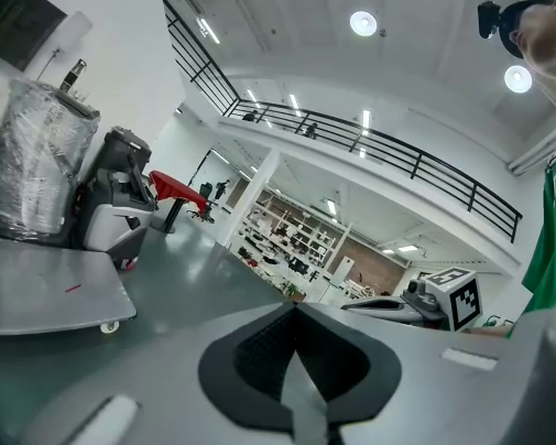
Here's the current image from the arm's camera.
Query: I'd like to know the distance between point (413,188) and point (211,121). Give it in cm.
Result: 513
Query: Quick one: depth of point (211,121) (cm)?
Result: 423
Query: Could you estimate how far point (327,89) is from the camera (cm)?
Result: 478
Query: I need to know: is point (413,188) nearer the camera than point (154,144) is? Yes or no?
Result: Yes.
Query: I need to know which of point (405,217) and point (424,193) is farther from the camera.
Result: point (405,217)
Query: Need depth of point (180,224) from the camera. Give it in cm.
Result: 331
